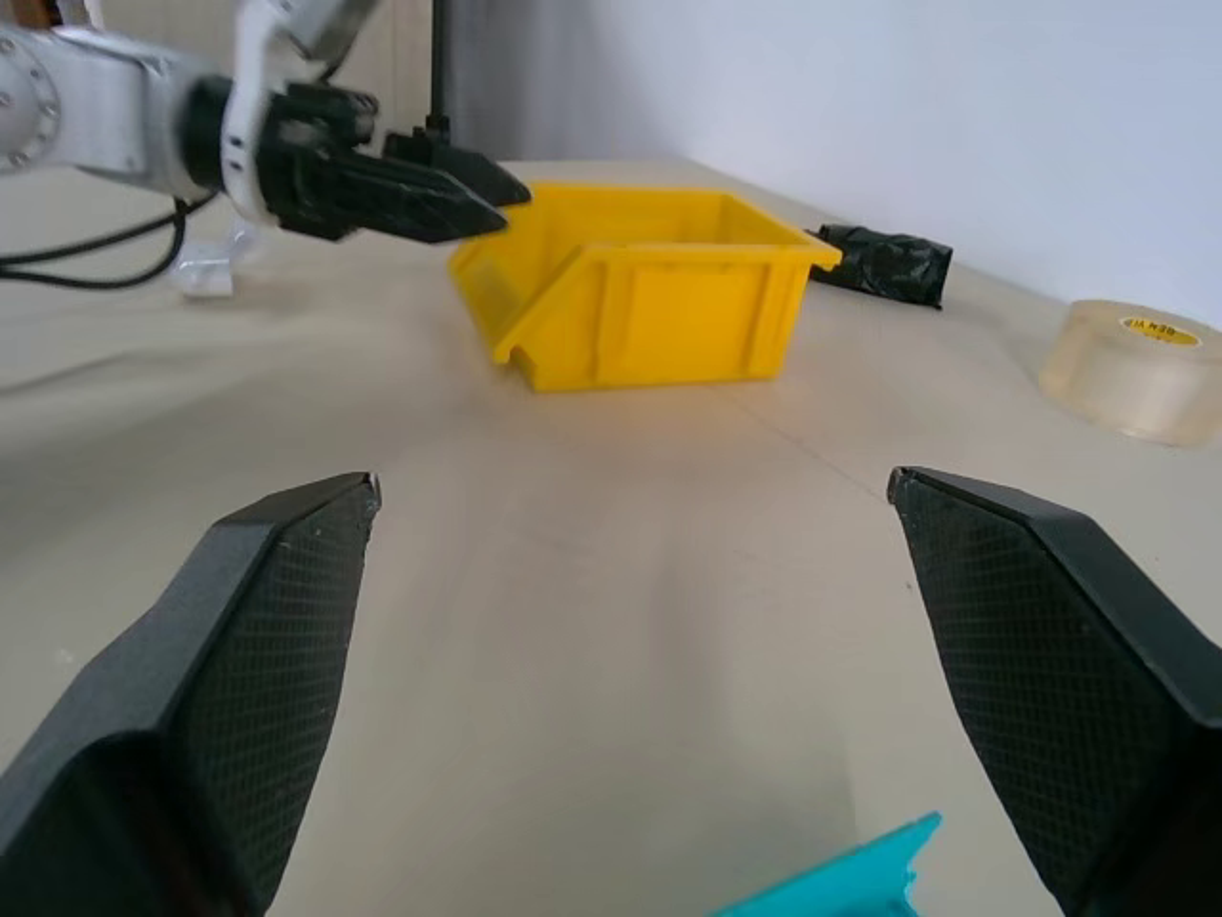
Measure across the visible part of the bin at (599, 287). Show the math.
True span ≈ 19.1 cm
Edge pixels: (459, 287), (804, 287)
Span in pixels = 804 − 459 = 345 px
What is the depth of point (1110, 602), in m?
0.064
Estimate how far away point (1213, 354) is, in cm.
44.3
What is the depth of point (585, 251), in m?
0.351
